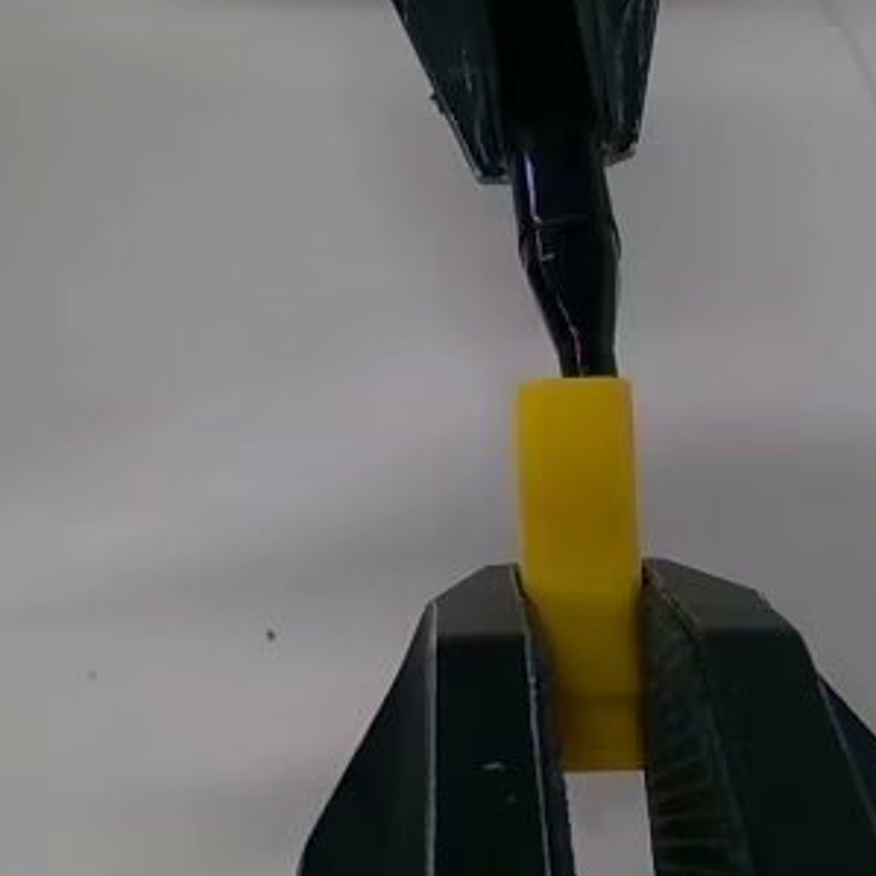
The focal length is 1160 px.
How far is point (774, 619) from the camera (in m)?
0.079
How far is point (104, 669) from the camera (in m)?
0.186
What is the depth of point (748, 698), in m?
0.071
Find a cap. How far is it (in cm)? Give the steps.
Location: (575, 525)
Edges: (575, 380), (587, 772)
Size in pixels = √((587 - 575)² + (772 - 380)²) = 392 px
Real size ≈ 3.2 cm
Depth = focal length × real size / size in pixels = 1160 × 3.2 / 392 = 9.5 cm
